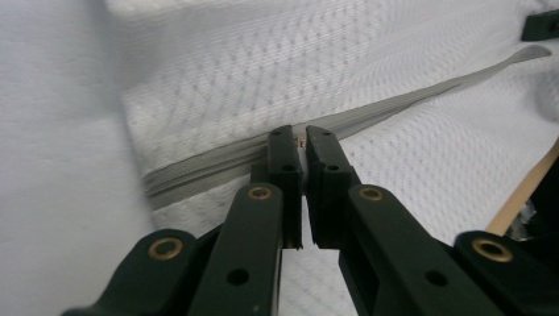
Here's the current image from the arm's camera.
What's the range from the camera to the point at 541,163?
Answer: ~25.4 cm
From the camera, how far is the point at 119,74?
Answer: ~10.4 cm
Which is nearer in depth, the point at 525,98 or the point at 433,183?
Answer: The point at 433,183
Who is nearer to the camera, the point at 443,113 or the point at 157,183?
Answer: The point at 157,183
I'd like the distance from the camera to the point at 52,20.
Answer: ~9.8 cm
